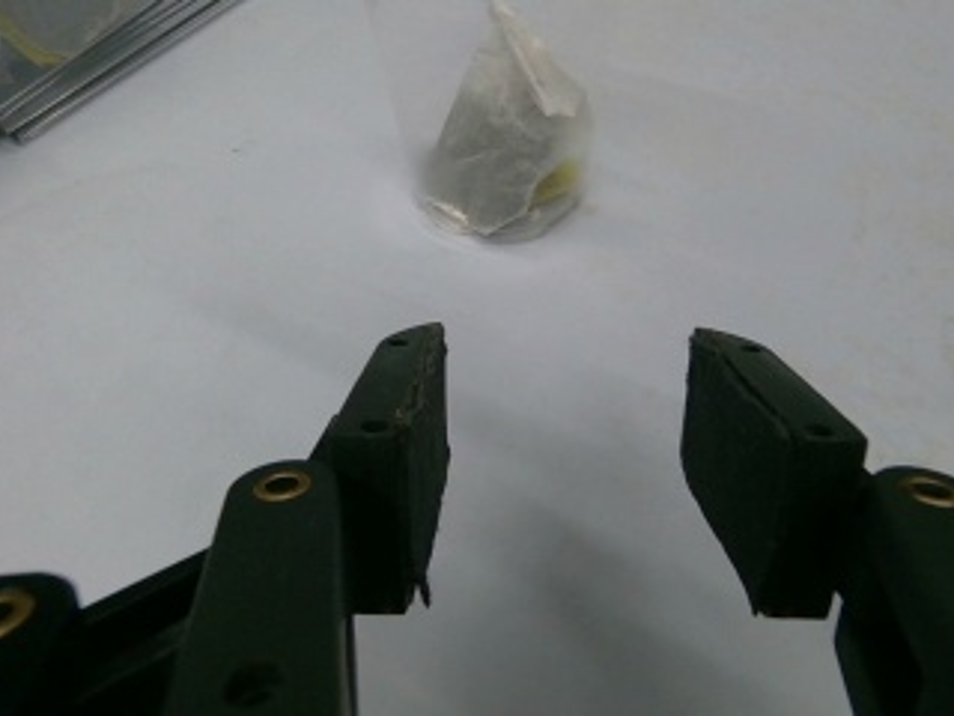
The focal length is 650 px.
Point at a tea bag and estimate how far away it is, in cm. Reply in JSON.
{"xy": [505, 168], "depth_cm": 16.6}
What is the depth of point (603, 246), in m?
0.177
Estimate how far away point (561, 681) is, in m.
0.115
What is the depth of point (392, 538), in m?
0.073
